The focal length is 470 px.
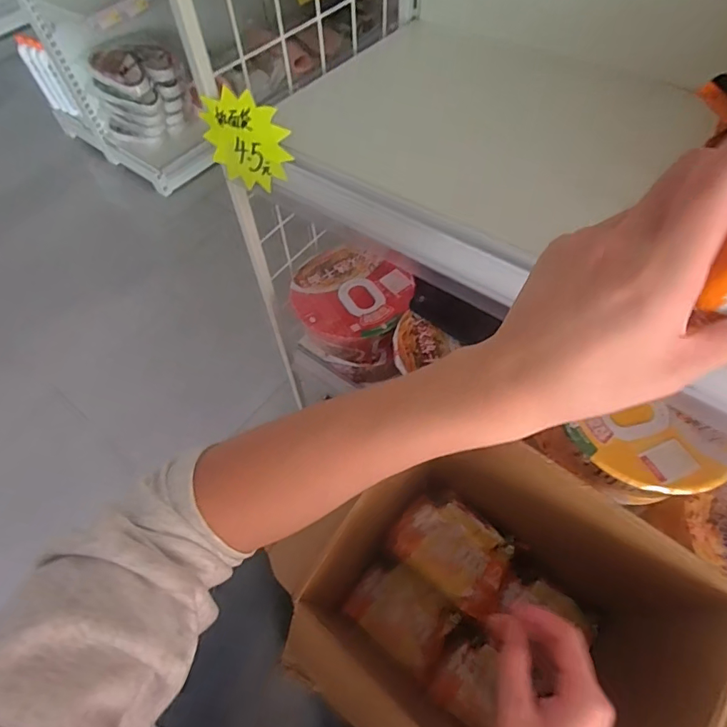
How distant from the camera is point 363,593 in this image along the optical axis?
65.3 centimetres

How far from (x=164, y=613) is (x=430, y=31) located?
670mm

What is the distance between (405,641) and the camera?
24.25 inches

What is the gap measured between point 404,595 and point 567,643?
36.4 cm

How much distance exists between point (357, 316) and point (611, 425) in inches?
12.41

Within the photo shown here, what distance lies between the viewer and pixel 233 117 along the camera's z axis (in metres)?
0.422

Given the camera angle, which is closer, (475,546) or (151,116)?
(475,546)

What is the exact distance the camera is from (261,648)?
0.440 metres

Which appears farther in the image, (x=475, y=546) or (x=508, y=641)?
(x=475, y=546)

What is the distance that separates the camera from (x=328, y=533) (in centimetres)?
40.6

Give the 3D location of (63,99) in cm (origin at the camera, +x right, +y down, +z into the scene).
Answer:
(-118.8, -104.7, 187.3)

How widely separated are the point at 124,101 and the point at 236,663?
1767 mm

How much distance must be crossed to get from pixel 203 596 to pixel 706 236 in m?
0.274

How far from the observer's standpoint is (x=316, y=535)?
40.9 cm

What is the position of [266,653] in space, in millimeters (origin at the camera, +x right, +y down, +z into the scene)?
(-91, 270, 438)

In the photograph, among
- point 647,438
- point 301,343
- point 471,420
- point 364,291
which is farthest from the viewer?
point 301,343

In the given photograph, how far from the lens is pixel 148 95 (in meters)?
1.618

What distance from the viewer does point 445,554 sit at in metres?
0.618

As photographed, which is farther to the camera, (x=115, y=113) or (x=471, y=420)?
(x=115, y=113)

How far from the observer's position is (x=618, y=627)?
58.5 centimetres

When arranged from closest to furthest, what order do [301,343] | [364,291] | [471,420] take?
[471,420], [364,291], [301,343]

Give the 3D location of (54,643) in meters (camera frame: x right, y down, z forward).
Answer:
(-0.124, 0.112, 0.189)

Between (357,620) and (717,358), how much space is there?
1.901ft
